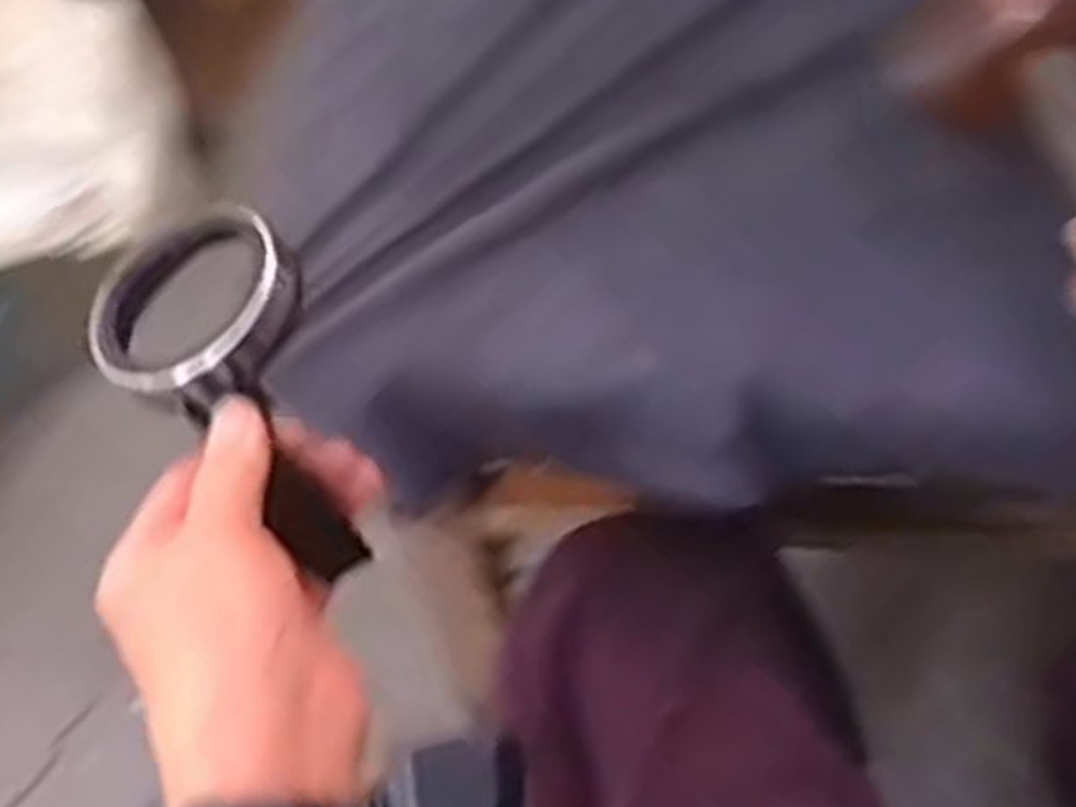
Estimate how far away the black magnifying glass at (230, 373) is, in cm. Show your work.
Endpoints: (100, 287), (371, 555)
Real span ≈ 12.7 cm
Span in pixels = √((371 − 100)² + (555 − 287)²) = 381 px
Focal length ≈ 1370 px
Depth = focal length × real span ÷ span in pixels = 1370 × 12.7 ÷ 381 = 45.7 cm
